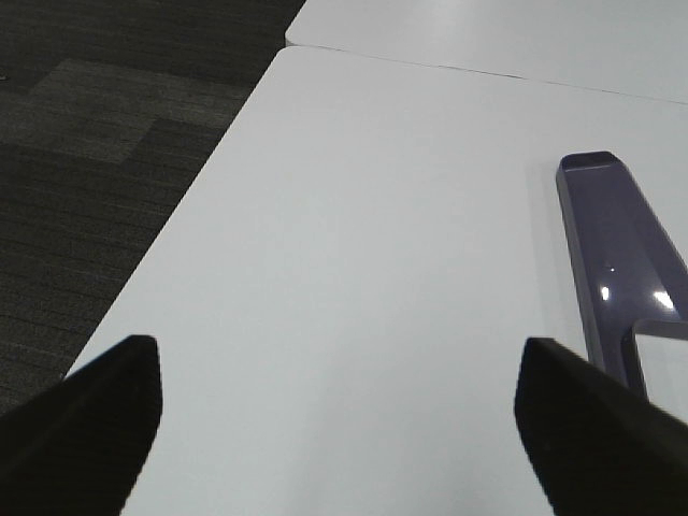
### Which is closer to where the photo was taken from, the point at [260, 395] or the point at [169, 118]?
the point at [260, 395]

### please estimate depth for the point at [380, 95]
[feet]
about 2.0 ft

### Say the depth of the point at [47, 106]. [feet]
about 5.7 ft

